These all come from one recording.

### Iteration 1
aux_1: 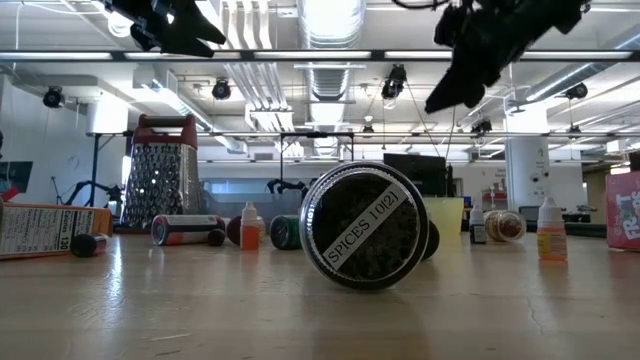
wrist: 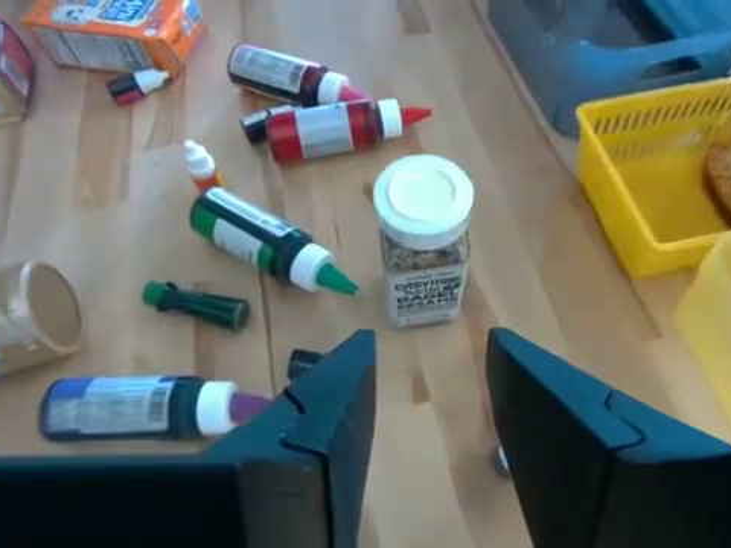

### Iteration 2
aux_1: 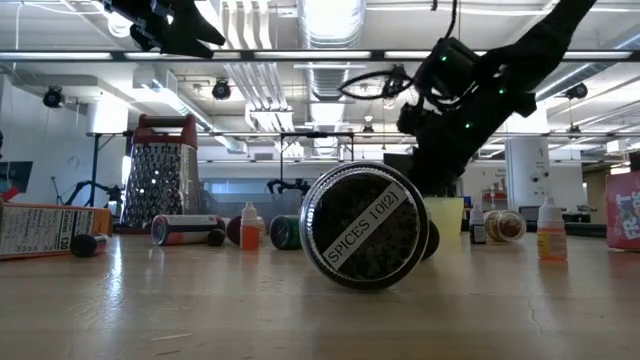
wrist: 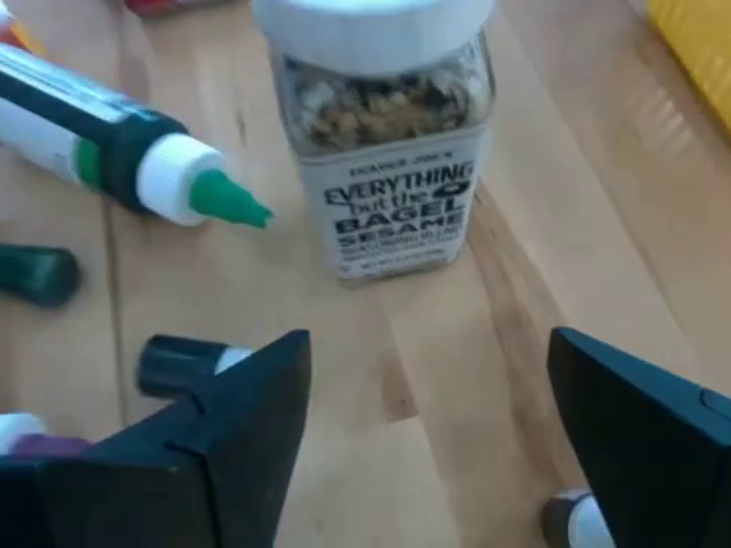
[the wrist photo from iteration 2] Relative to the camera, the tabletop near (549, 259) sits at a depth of 164mm.
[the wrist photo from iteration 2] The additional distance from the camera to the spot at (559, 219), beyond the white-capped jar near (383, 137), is 73mm.

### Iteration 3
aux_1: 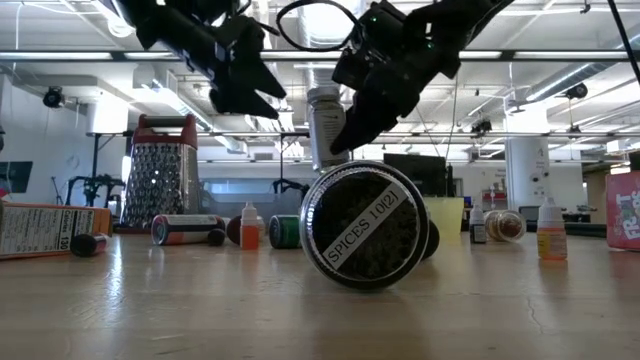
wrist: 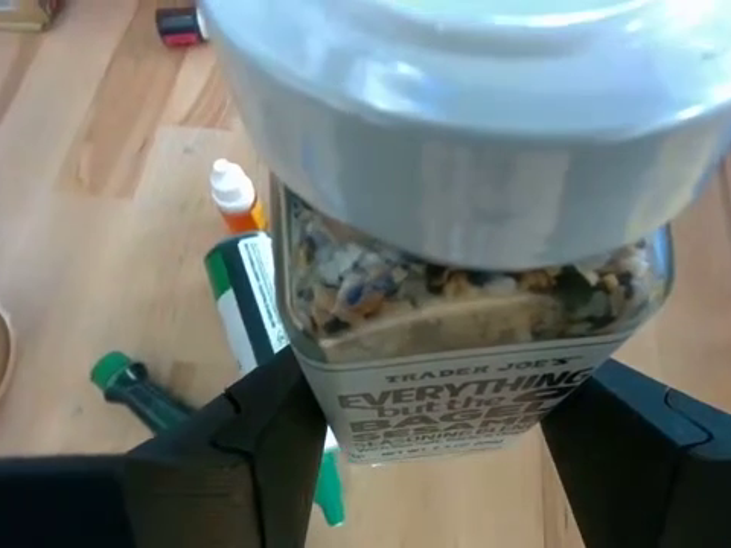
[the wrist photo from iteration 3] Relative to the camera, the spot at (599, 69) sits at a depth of 33mm.
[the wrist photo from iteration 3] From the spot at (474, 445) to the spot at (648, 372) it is 152mm.
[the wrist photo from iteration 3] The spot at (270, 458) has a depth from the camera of 66mm.
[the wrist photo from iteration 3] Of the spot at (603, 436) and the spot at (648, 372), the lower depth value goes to the spot at (603, 436).
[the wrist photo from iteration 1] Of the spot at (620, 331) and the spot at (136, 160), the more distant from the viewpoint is the spot at (136, 160).
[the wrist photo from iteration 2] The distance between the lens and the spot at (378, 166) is 105mm.
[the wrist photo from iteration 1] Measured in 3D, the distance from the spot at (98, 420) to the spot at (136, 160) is 211mm.
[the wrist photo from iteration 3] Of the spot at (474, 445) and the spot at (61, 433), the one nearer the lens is the spot at (474, 445).
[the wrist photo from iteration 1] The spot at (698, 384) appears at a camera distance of 268mm.
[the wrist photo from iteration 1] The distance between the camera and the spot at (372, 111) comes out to 351mm.
